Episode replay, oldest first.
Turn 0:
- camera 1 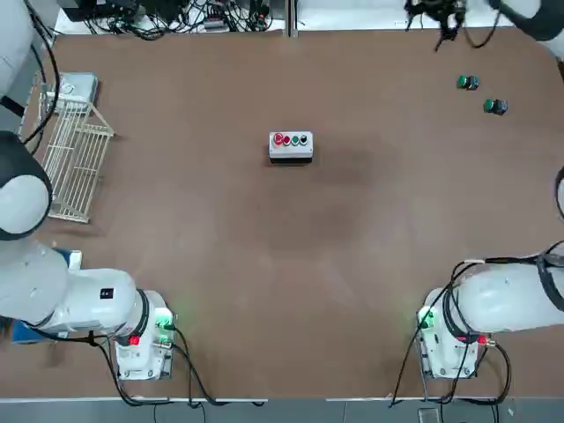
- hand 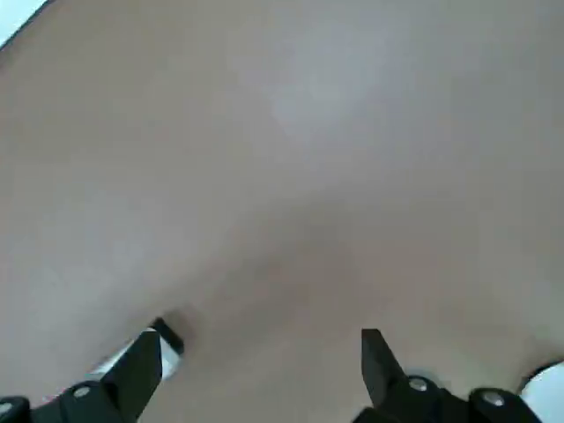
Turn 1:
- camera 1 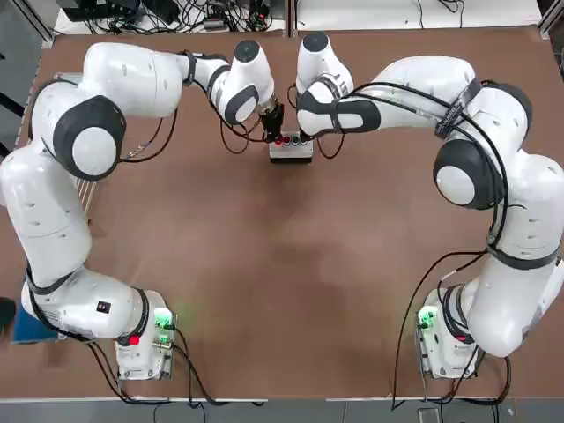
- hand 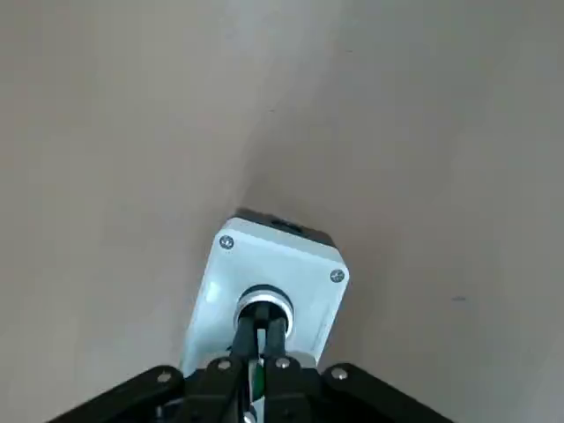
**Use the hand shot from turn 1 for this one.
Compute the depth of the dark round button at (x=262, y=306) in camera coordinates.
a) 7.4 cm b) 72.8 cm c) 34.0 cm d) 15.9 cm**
d)

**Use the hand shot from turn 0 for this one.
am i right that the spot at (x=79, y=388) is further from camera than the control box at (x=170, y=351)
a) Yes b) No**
b)

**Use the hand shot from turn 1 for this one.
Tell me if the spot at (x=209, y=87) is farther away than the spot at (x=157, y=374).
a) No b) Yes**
b)

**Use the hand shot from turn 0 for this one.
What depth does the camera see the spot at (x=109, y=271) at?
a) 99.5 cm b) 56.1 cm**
b)

